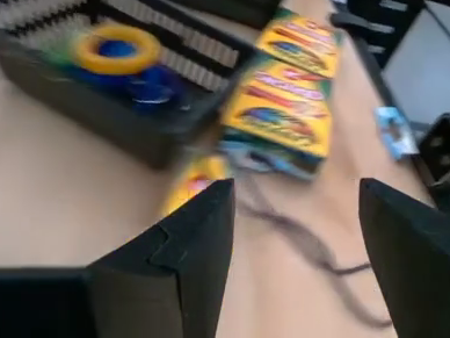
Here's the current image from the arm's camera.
to point at the basket located at 31,14 how must the gripper move in left right and up down
17.0 cm to the left, 4.4 cm up

Along the tool's pointing axis, how far past the tip is the basket located at 31,14?
16.9 cm

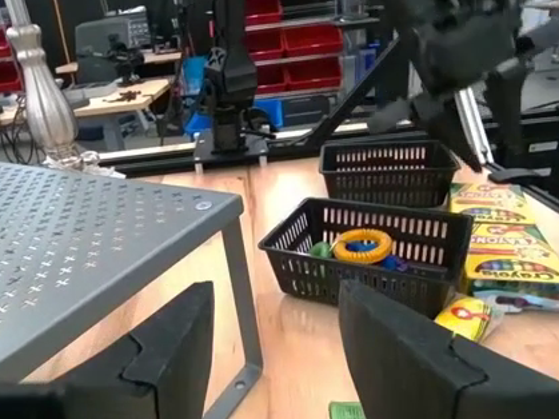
Along the tool's pointing axis, how far past the tip is the yellow-green crayon box located at 490,202?
33.5 cm

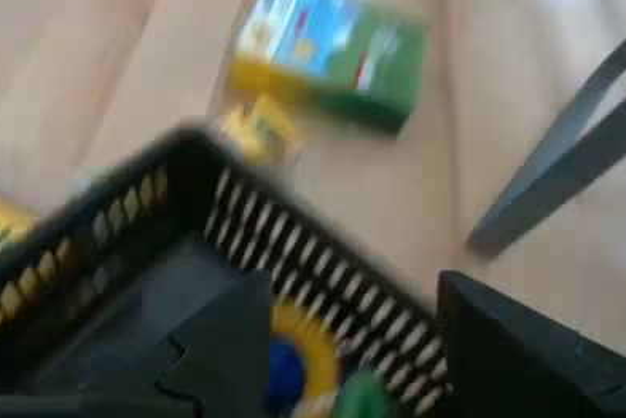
Along the tool's pointing axis, how far past the tip is the basket located at 183,192?
9.4 cm

